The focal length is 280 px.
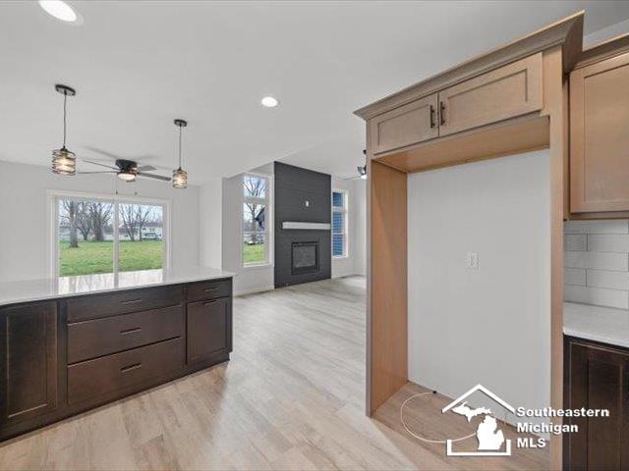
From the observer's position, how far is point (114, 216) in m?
5.41

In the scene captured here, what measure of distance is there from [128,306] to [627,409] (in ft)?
10.00

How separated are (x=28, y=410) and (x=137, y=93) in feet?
8.10

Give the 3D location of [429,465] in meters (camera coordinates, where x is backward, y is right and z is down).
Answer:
(-1.65, 0.67, 1.34)

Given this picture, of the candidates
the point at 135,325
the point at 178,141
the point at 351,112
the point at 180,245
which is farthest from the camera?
the point at 180,245

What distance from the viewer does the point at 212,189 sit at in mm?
6078

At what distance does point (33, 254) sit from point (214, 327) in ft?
13.3

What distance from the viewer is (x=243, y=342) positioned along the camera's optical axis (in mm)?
3479

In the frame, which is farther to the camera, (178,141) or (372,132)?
(178,141)

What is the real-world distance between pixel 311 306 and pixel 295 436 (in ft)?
10.8

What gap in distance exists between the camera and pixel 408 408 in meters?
2.17

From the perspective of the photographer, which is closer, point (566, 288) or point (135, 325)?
point (566, 288)

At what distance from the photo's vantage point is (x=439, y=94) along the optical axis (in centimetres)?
168

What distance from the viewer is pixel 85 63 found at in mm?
1979

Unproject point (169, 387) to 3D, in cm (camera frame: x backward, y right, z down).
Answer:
(-249, -127, 133)

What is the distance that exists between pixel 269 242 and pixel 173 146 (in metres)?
3.33

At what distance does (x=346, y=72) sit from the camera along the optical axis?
2.13 m

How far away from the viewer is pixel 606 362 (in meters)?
1.28

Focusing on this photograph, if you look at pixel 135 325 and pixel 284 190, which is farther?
pixel 284 190

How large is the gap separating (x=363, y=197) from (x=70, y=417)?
7960 millimetres

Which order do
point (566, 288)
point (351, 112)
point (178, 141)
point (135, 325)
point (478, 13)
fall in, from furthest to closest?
point (178, 141)
point (351, 112)
point (135, 325)
point (566, 288)
point (478, 13)

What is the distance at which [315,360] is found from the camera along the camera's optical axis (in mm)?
3010

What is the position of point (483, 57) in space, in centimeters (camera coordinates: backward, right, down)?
(-146, 87, -92)
